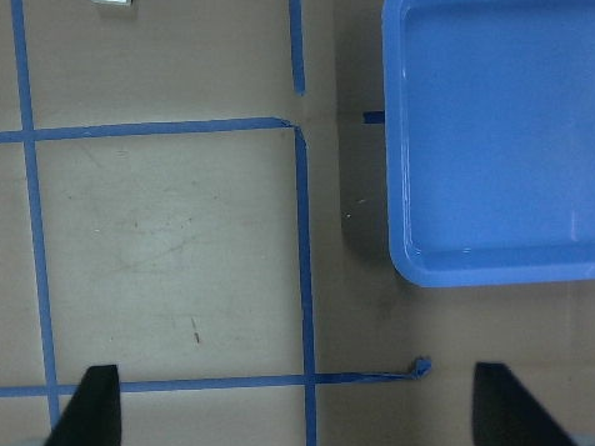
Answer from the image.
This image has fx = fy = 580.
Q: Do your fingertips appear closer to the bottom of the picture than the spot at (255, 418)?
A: no
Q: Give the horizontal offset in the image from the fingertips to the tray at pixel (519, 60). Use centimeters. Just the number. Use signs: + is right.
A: 21.3
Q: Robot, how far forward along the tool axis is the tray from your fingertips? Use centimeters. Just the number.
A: 35.6
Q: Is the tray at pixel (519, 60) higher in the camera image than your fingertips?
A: yes
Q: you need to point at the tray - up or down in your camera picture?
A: up
